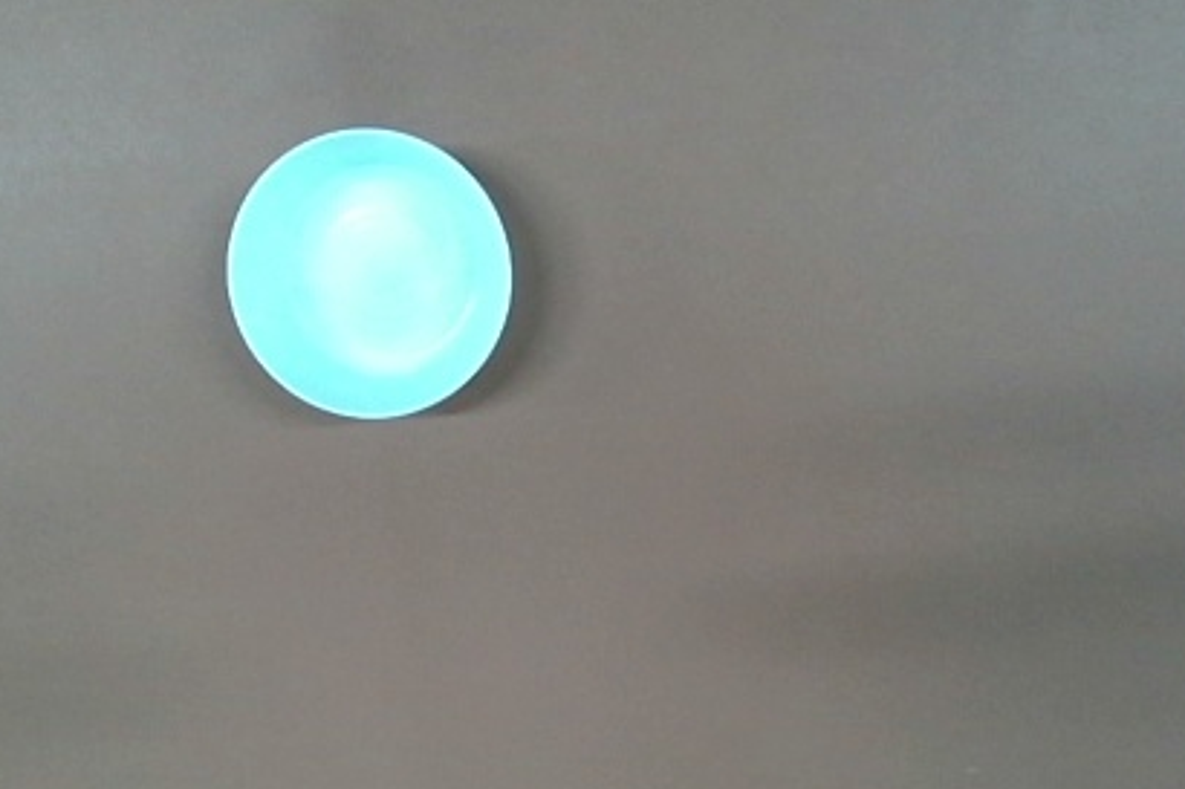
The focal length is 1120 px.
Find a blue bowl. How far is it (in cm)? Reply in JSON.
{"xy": [368, 273], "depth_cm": 50.8}
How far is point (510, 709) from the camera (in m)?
0.552
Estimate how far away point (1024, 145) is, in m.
0.479
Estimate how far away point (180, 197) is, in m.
0.507
